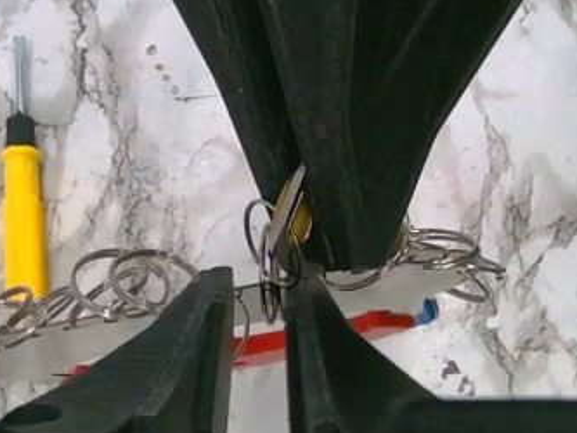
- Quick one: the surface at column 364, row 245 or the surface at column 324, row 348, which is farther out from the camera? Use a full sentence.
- From the camera's viewpoint, the farther of the surface at column 324, row 348 and the surface at column 364, row 245 is the surface at column 364, row 245.
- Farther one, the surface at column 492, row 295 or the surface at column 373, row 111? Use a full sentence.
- When the surface at column 492, row 295 and the surface at column 373, row 111 are compared by camera distance, the farther is the surface at column 492, row 295.
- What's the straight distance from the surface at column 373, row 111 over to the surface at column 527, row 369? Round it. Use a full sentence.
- In the real scene, the surface at column 373, row 111 and the surface at column 527, row 369 are separated by 10 inches, point to point.
